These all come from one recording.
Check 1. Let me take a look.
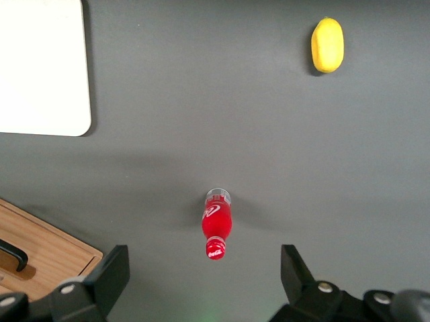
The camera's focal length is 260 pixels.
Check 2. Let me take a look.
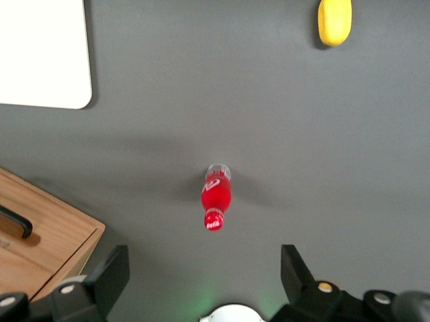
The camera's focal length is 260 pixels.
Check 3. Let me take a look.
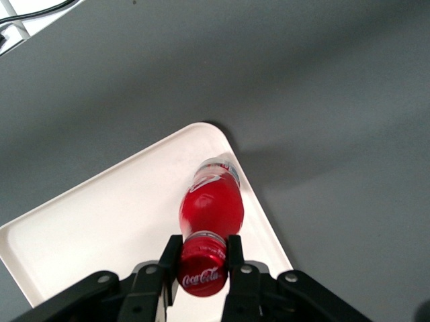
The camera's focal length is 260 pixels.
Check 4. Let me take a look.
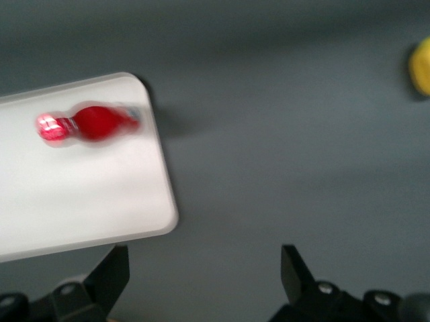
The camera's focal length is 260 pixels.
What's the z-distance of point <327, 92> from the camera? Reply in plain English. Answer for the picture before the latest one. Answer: Looks like 30.0 centimeters.
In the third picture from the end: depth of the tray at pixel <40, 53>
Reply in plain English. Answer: It's about 47.5 centimeters away.
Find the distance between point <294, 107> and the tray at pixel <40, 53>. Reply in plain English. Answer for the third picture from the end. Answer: They're about 48.6 centimeters apart.
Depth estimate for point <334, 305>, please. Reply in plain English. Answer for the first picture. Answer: The camera is 8.5 centimeters from point <334, 305>.
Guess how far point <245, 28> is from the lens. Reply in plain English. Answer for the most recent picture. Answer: It's 39.1 centimeters away.
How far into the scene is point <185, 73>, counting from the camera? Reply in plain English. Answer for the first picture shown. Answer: Roughly 47.9 centimeters.
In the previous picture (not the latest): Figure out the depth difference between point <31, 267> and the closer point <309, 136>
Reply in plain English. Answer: My estimate is 6.0 centimeters.
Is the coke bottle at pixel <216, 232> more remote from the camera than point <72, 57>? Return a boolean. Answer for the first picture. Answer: false
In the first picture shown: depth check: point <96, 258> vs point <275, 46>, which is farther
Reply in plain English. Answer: Point <96, 258> is deeper.
